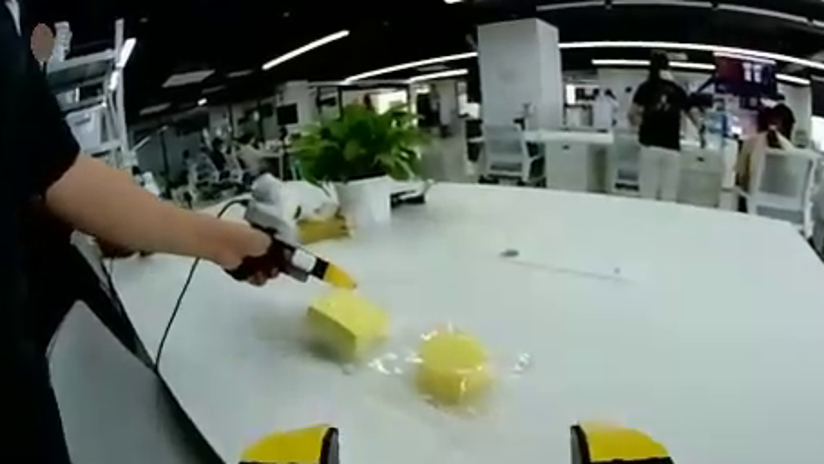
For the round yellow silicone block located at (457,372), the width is 2.9 in.
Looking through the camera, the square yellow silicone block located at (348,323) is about 17.8 in away.
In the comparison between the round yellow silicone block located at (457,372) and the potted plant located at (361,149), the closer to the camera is the round yellow silicone block.
